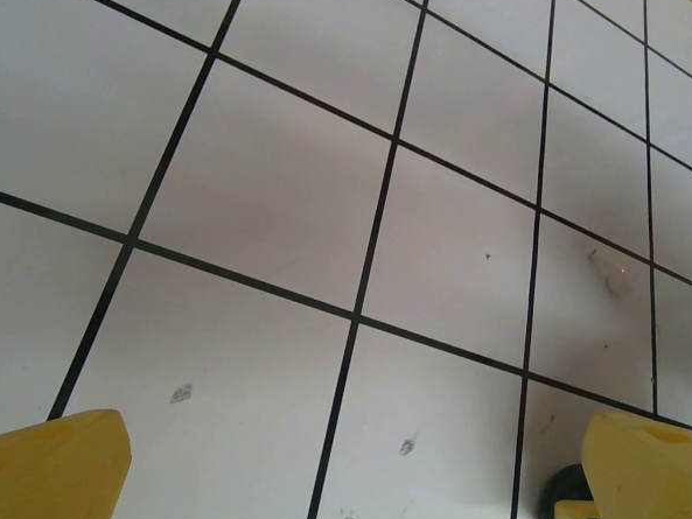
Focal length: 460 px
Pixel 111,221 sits 181 millimeters from the camera.
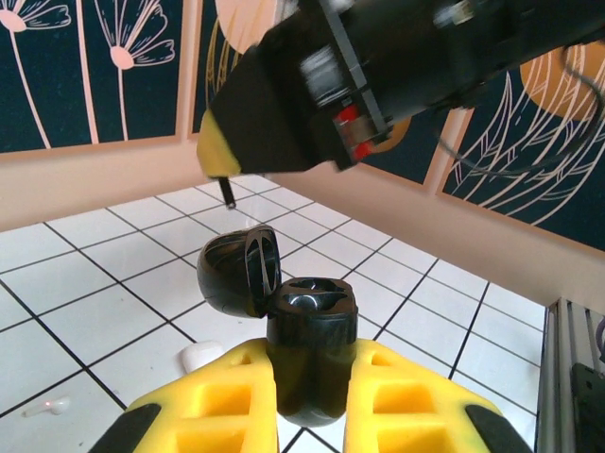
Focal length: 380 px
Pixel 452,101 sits 163 millimeters from the camera.
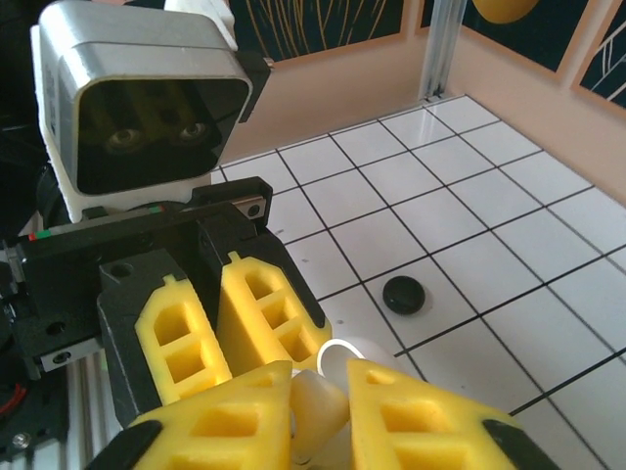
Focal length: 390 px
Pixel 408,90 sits 808 millimeters from the camera.
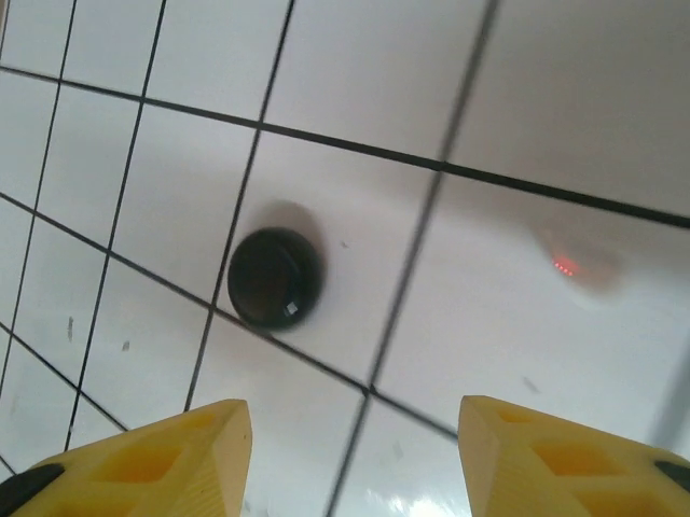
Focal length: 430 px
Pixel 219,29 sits 233 millimeters from the camera.
